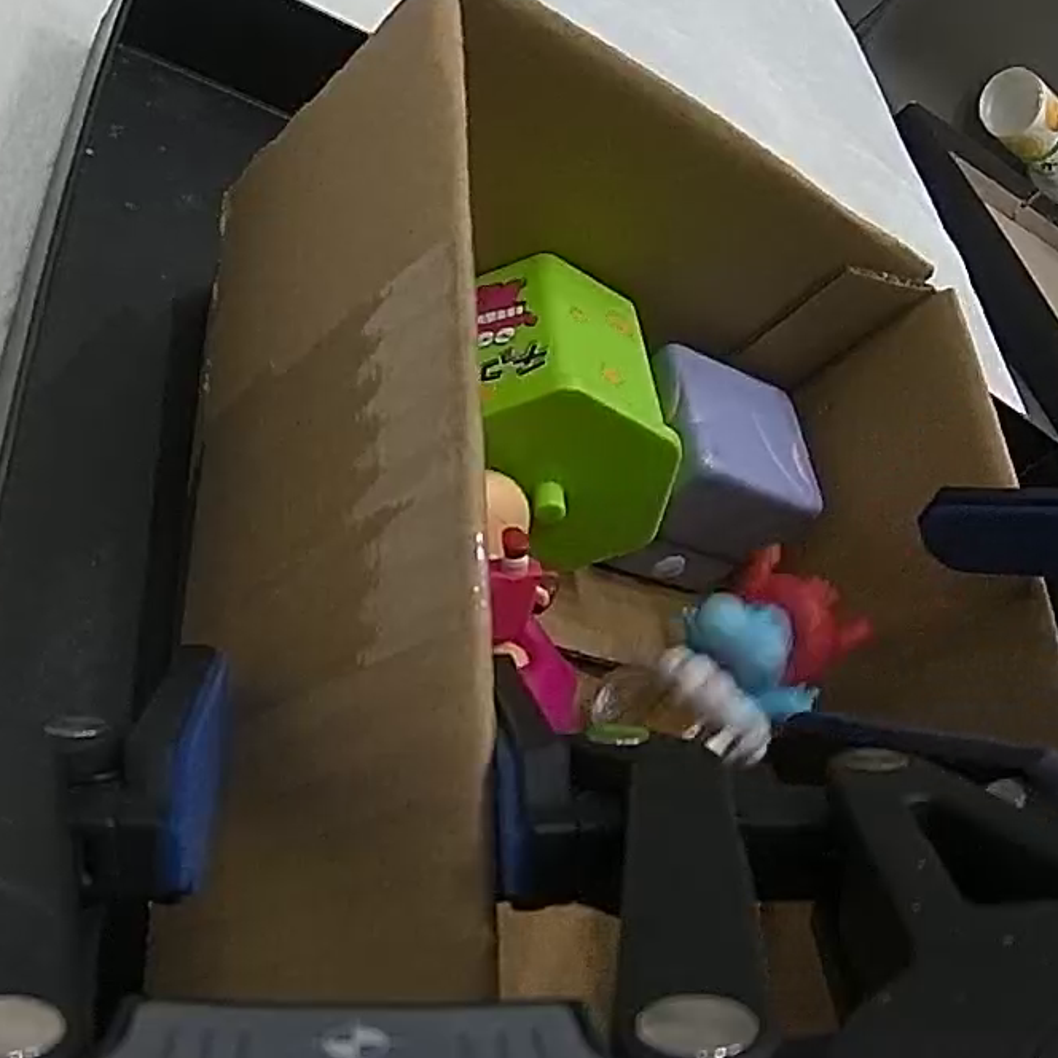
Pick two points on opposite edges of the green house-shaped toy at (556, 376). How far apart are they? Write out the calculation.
Actual span ~ 6.6 cm
Opposite edges: (517, 264), (619, 554)
Span in pixels = sqrt((619 - 517)**2 + (554 - 264)**2) = 307 px
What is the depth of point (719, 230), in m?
0.26
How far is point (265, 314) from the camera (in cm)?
21.5
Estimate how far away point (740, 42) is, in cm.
57.0
